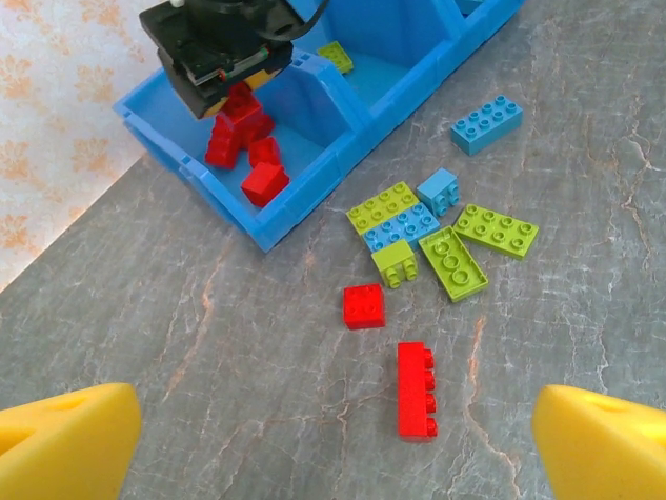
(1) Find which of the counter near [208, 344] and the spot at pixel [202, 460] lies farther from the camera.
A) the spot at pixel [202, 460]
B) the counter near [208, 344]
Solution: B
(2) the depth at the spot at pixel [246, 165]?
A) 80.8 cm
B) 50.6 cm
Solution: B
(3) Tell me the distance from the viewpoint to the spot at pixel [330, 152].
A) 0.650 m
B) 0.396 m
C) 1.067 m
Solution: B
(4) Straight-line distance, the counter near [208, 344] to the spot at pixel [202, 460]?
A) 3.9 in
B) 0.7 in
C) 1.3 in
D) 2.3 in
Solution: A
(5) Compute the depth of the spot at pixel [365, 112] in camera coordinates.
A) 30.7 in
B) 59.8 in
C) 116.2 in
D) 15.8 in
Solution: D
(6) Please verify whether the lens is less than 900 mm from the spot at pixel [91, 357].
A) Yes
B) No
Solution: A
